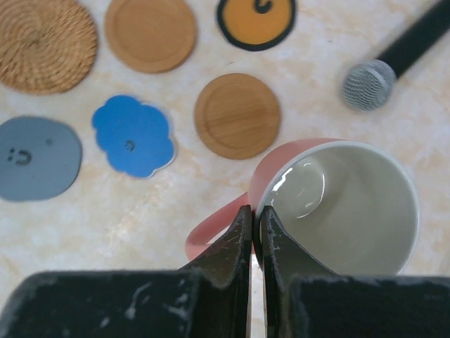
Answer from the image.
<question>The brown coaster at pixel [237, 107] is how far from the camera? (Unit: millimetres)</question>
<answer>320mm</answer>
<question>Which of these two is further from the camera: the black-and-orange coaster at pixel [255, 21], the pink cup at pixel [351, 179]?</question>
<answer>The black-and-orange coaster</answer>
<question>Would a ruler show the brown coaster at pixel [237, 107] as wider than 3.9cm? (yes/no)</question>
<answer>Yes</answer>
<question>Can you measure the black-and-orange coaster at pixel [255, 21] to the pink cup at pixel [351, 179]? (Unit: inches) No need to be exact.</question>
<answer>9in</answer>
